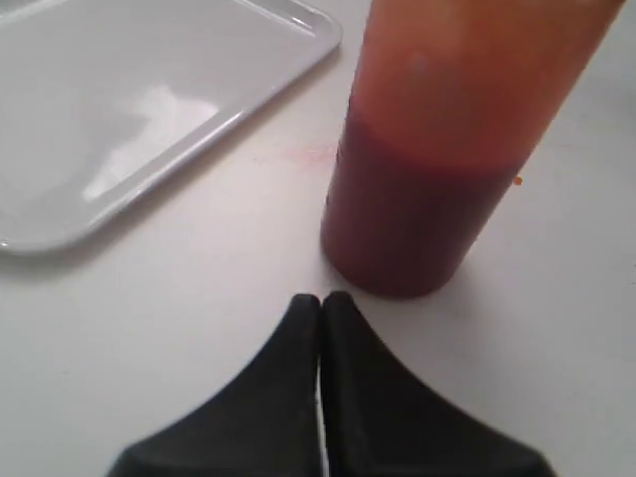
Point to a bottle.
(456, 123)
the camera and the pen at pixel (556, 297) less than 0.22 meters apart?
No pen visible.
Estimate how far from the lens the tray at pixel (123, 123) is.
~0.283 meters.
